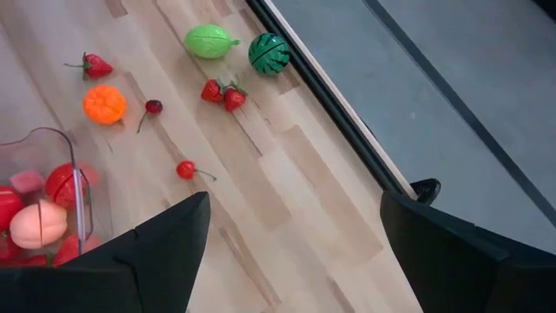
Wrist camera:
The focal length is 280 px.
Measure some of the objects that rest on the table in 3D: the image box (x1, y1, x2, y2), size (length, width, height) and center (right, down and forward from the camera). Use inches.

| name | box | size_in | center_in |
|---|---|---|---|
| orange toy fruit | [83, 85, 127, 124] | [2.0, 2.0, 1.4] | [-9.3, -2.6, 15.3] |
| green toy watermelon | [248, 33, 290, 76] | [2.2, 2.1, 2.4] | [-0.6, -5.8, 17.1] |
| green toy lime | [184, 24, 240, 58] | [2.9, 1.7, 1.8] | [-4.1, -6.6, 17.1] |

